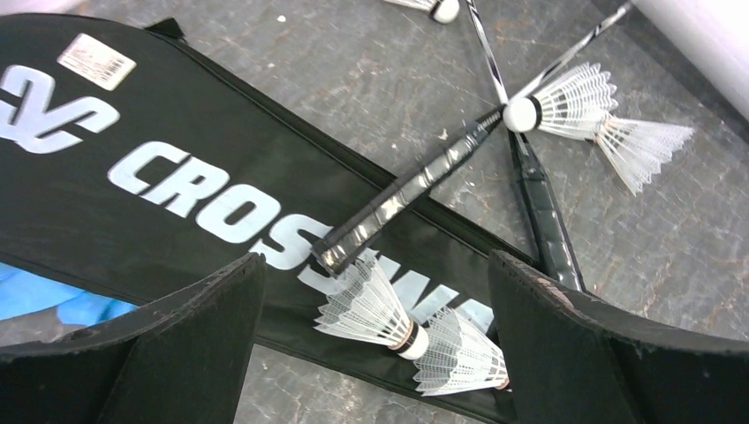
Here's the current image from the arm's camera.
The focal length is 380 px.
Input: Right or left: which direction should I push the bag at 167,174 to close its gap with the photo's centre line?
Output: right
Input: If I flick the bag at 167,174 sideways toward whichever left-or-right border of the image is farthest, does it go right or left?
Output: right
